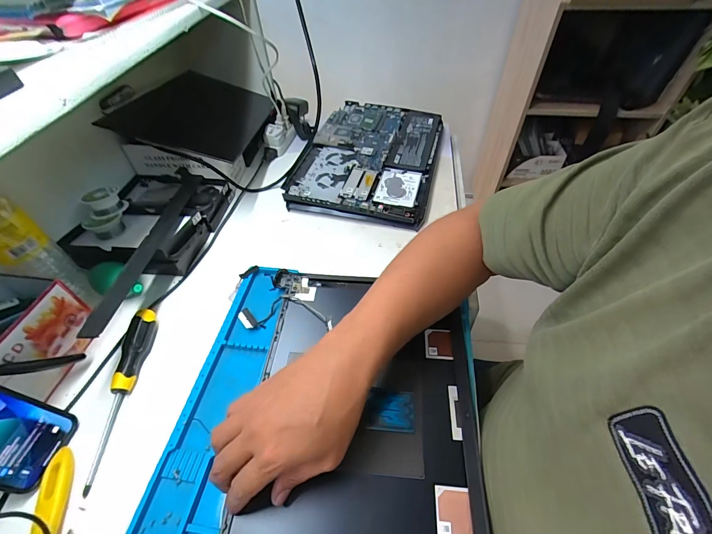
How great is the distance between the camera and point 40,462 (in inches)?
13.75

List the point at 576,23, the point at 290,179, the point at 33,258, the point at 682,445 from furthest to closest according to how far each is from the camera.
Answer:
the point at 576,23 > the point at 290,179 > the point at 33,258 > the point at 682,445

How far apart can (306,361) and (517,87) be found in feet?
3.971

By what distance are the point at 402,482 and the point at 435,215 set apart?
0.399 meters

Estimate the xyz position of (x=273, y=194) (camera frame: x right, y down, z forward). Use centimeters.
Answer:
(-15.2, -13.4, 63.0)

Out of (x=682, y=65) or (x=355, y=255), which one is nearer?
(x=355, y=255)

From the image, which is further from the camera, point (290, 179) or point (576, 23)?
point (576, 23)

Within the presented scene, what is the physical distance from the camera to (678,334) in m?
0.187

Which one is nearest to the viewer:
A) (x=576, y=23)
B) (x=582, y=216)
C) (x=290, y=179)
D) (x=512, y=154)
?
(x=582, y=216)

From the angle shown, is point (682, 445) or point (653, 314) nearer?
point (682, 445)

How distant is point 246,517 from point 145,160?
1.972 ft

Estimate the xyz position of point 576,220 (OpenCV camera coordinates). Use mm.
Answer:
(183, -39, 282)

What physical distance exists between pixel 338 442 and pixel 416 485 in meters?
0.109

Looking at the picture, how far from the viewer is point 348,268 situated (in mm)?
556

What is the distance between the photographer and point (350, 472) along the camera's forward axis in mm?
331

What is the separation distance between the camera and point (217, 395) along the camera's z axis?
0.395m

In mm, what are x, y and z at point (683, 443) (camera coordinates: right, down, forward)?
(171, 92, 177)

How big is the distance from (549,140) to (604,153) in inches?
43.46

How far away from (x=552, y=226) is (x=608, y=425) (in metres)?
0.159

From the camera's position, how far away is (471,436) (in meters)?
0.350

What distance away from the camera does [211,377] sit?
40.8 cm

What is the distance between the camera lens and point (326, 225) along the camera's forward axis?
0.588 meters

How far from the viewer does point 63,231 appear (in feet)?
1.785
